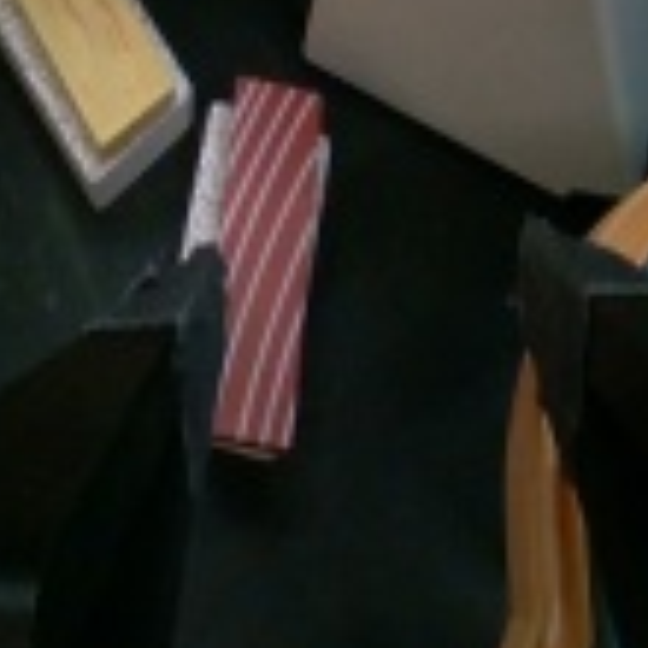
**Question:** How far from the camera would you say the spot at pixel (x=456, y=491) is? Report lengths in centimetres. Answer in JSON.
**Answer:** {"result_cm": 28.6}

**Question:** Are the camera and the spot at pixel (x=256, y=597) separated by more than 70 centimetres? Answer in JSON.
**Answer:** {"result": false}

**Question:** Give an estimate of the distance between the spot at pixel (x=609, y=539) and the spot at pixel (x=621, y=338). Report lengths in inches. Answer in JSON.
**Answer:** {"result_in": 0.9}

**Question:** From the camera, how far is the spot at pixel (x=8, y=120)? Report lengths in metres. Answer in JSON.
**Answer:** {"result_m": 0.286}

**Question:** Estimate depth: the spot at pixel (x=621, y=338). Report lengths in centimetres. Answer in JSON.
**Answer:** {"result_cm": 10.9}

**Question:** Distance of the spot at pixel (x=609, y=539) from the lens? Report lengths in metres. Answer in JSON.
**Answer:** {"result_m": 0.121}

